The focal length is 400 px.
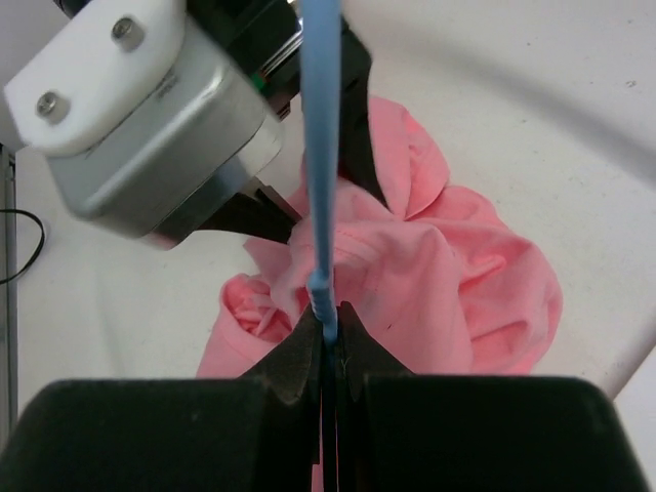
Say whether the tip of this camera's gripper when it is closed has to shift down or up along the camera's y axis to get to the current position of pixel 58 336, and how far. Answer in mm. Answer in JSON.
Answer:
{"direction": "down", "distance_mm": 51}

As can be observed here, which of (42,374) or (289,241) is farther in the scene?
(42,374)

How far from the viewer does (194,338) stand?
0.29m

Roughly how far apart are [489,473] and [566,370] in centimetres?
22.3

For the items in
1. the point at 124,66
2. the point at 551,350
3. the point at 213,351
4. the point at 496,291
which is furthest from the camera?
the point at 213,351

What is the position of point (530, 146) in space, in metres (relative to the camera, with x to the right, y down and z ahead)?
(0.149, -0.077, 0.301)

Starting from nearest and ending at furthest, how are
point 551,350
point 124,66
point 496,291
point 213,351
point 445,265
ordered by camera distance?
point 124,66
point 445,265
point 496,291
point 551,350
point 213,351

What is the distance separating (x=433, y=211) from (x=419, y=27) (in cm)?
26.1

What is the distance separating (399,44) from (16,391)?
0.47 meters

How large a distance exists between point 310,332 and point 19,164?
23.39 inches

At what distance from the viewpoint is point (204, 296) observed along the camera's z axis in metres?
0.31

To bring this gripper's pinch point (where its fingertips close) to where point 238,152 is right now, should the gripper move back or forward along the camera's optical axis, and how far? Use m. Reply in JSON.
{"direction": "back", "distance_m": 0.066}

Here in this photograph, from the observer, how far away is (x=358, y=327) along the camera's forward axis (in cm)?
11.4

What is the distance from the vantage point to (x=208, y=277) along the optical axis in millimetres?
323

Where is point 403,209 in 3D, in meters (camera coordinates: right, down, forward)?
(0.042, -0.023, 0.239)

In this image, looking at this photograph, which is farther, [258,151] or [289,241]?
[289,241]

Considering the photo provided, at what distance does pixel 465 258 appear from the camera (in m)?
0.21

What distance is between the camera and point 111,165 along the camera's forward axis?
73 mm

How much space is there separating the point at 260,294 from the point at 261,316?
0.02m

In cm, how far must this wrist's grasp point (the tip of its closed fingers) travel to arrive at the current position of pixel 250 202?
5.5

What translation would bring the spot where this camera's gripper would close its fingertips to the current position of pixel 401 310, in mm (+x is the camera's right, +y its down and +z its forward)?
(30, 2, 15)

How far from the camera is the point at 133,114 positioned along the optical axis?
71 millimetres

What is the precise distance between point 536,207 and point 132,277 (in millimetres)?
326

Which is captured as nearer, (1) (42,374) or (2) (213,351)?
(2) (213,351)

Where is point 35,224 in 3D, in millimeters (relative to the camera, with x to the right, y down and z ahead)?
(-326, -26, 437)

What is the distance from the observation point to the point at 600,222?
25.3 cm

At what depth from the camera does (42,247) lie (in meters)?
0.41
